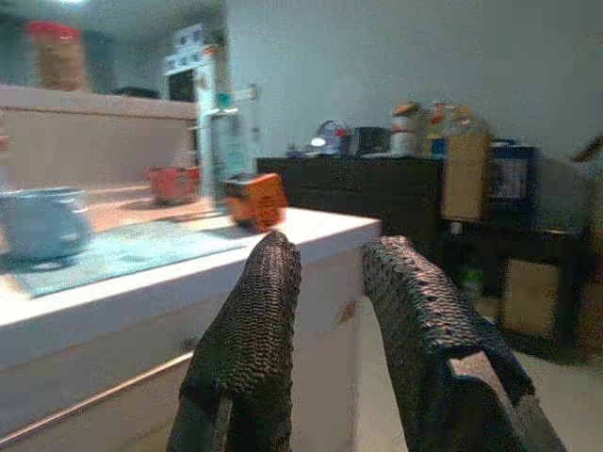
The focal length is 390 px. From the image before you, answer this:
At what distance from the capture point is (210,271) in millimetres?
412

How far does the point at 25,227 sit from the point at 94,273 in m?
0.105

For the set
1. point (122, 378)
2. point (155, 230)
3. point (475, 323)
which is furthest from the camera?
point (155, 230)

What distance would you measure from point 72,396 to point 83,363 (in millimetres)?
28

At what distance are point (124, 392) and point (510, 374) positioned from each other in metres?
0.388

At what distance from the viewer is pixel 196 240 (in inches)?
20.41

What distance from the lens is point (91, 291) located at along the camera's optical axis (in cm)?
34.8

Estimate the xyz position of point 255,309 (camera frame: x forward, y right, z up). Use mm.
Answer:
(69, -9, -15)

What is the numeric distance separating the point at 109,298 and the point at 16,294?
8.4 cm

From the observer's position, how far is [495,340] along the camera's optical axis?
2.38 inches

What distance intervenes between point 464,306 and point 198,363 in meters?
0.046

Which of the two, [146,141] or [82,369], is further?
[146,141]

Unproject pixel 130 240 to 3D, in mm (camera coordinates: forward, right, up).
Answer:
(516, -234, -21)

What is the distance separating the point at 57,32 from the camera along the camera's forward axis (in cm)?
83.0

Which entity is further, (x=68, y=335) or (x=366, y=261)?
(x=68, y=335)

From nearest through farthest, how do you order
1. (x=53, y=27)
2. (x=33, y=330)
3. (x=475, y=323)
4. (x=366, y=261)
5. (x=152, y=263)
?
(x=475, y=323) < (x=366, y=261) < (x=33, y=330) < (x=152, y=263) < (x=53, y=27)

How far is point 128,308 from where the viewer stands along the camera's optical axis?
0.350 m

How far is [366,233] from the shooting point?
25.05 inches

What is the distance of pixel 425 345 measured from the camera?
0.200 feet

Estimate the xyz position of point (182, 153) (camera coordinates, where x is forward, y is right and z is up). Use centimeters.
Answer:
(97.7, -31.1, 18.4)

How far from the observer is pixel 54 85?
84.0cm

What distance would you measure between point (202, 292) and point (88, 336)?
114 mm

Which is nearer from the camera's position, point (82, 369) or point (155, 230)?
point (82, 369)
